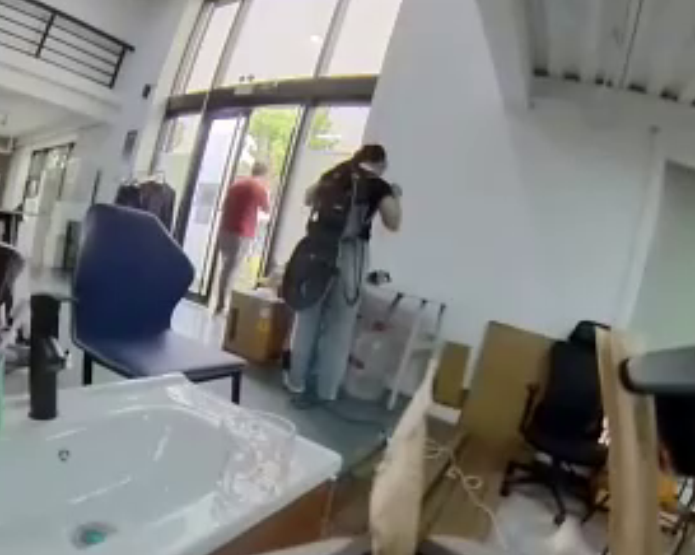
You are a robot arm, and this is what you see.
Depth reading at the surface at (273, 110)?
4.3 m
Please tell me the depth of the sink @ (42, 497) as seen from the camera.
0.4 m
